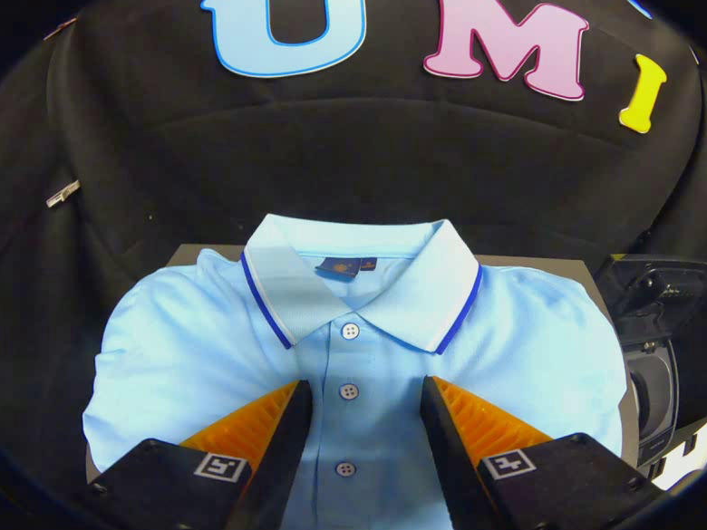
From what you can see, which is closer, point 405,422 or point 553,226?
point 405,422

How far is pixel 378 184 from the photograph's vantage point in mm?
656

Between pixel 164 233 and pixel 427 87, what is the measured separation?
0.835 meters

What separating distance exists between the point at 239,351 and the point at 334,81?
0.552m

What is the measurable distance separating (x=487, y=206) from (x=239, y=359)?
2.305 ft

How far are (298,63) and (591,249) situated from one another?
104.8 centimetres

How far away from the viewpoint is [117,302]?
2.518 ft

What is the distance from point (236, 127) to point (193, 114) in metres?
0.113

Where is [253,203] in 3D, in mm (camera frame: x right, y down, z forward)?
(-252, -178, 703)

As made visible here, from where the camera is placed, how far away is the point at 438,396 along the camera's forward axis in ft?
0.382

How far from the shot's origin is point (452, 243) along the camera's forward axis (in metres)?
0.208

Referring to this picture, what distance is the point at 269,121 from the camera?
0.532 m

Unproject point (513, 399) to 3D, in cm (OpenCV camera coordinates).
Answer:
(8.1, 7.9, 12.1)

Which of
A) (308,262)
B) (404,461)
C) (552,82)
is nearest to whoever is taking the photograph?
(404,461)

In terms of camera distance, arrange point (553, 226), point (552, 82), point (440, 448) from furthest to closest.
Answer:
point (553, 226) > point (552, 82) > point (440, 448)

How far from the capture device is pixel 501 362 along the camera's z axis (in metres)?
0.138

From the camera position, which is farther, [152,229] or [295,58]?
[152,229]

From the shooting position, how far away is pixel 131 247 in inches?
30.07

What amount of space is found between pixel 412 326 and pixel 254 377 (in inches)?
3.87

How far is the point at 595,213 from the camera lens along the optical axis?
0.659m

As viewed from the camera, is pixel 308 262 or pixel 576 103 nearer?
pixel 308 262

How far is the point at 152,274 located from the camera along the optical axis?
21.6cm

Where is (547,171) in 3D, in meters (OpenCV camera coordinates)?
(0.472, -0.270, 0.585)
